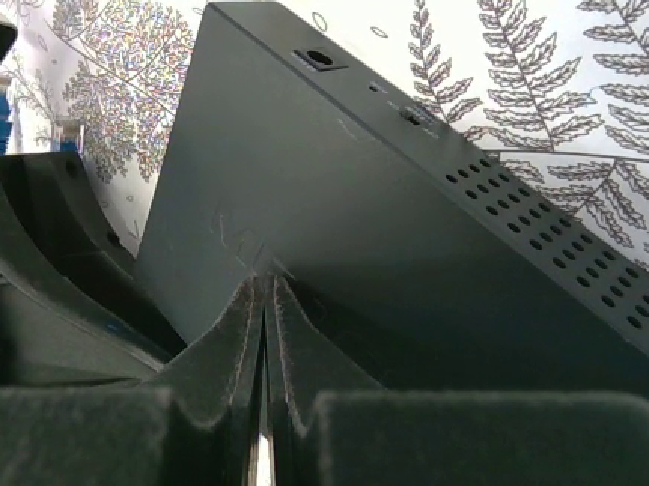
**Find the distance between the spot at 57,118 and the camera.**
Close to 9.9 inches.

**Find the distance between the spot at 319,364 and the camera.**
Close to 3.6 inches.

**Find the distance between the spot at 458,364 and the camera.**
Close to 4.7 inches.

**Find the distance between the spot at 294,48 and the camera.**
Close to 5.2 inches.

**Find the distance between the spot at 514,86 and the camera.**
Close to 4.9 inches.

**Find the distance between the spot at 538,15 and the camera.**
Close to 4.6 inches.

